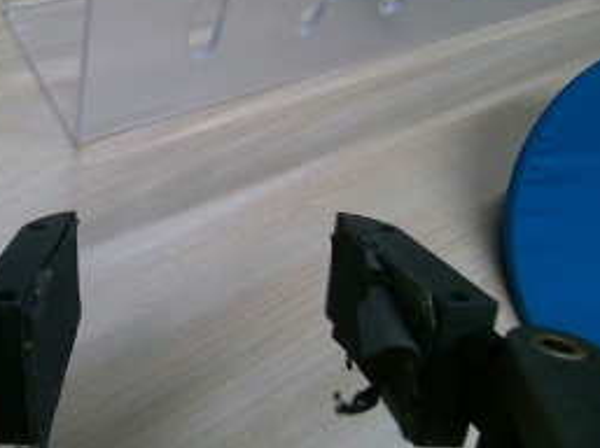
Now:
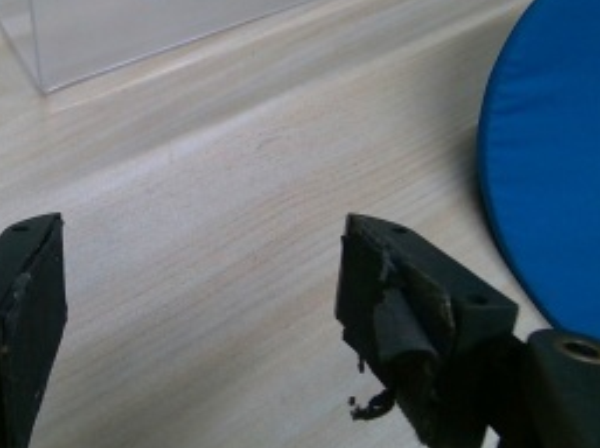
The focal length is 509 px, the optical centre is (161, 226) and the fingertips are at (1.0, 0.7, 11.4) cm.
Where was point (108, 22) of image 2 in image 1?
[153, 80]
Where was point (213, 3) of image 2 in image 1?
[252, 67]
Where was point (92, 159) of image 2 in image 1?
[125, 217]
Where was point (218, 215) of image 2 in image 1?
[252, 284]
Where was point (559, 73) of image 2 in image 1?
[586, 159]
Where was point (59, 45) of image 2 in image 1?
[104, 93]
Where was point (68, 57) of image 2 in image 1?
[110, 107]
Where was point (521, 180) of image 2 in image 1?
[547, 249]
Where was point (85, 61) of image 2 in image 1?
[124, 115]
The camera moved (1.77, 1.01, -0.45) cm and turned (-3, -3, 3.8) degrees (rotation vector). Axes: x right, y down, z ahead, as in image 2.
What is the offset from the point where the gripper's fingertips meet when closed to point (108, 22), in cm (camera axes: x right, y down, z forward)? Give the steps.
In image 1: (153, 80)
Lens distortion: small
With the camera's turn undone = (153, 80) rotated by (3, 3, -3.8) degrees = (169, 51)
Parallax in x = 169 − 108 = 61 px
Pixels from centre = 169 − 161 = 8 px
Depth = (focal length × move right − pixels from centre × move ahead) / parallax = (509 × 1.77 − 8 × (-0.45)) / 61 = (900.93 − (-3.6)) / 61 = 904.53 / 61 = 14.8 cm
Right of the camera = (x − centre x) × depth / focal length = (108 − 161) × 14.8 / 509 = -1.5 cm
Down from the camera = (y − centre y) × depth / focal length = (22 − 226) × 14.8 / 509 = -5.9 cm
From the fingertips = (right, down, depth) − fingertips = (-1.5, -5.9, 14.8) − (1.0, 0.7, 11.4) = (-2.5, -6.6, 3.4) cm
Between the fingers? no
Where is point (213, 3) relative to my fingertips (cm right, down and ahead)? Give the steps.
In image 1: (252, 67)
Lens distortion: small
With the camera's turn undone = (252, 67) rotated by (3, 3, -3.8) degrees = (270, 29)
Parallax in x = 270 − 213 = 57 px
Pixels from centre = 270 − 161 = 109 px
Depth = (focal length × move right − pixels from centre × move ahead) / parallax = (509 × 1.77 − 109 × (-0.45)) / 57 = (900.93 − (-49.05)) / 57 = 949.98 / 57 = 16.7 cm
Right of the camera = (x − centre x) × depth / focal length = (213 − 161) × 16.7 / 509 = 1.7 cm
Down from the camera = (y − centre y) × depth / focal length = (3 − 226) × 16.7 / 509 = -7.3 cm
From the fingertips = (right, down, depth) − fingertips = (1.7, -7.3, 16.7) − (1.0, 0.7, 11.4) = (0.7, -8.0, 5.3) cm
Between the fingers? no
